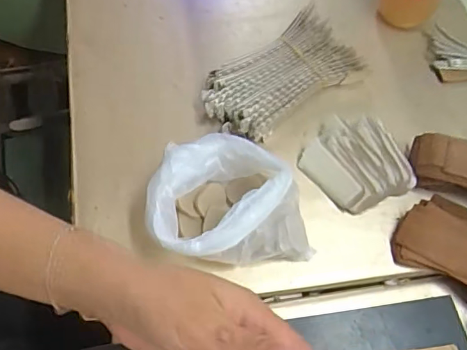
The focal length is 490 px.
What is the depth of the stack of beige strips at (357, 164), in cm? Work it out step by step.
Endpoints: (325, 121), (401, 195)
True size ~ 10.2 cm
Apparent size = sqrt((401 - 325)**2 + (195 - 121)**2) = 106 px
Distance from the camera = focal length * true size / apparent size = 490 * 10.2 / 106 = 47.2 cm
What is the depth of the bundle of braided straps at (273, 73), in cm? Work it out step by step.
Endpoints: (208, 117), (331, 28)
True size ~ 15.8 cm
Apparent size = sqrt((331 - 208)**2 + (117 - 28)**2) = 152 px
Distance from the camera = focal length * true size / apparent size = 490 * 15.8 / 152 = 50.9 cm
